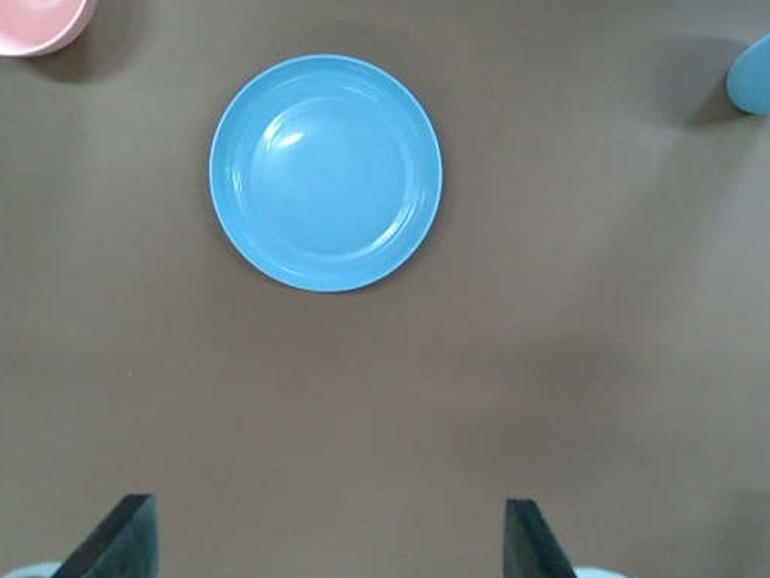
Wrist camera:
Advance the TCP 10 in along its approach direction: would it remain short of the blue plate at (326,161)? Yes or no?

Yes

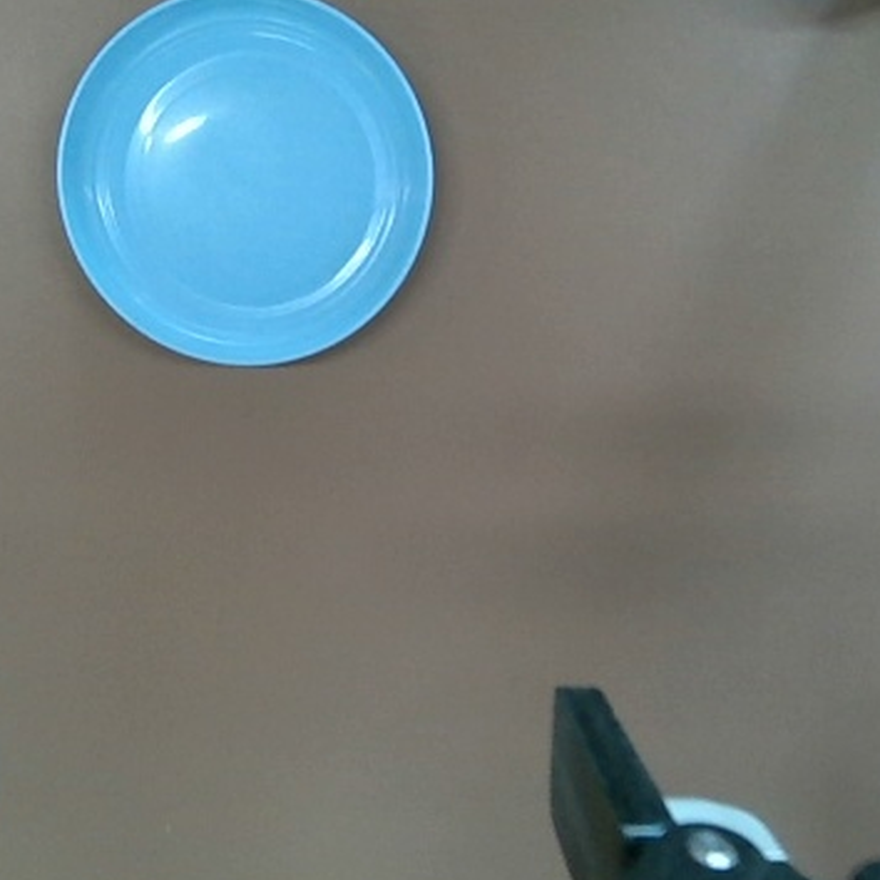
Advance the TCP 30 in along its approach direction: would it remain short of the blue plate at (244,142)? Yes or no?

No

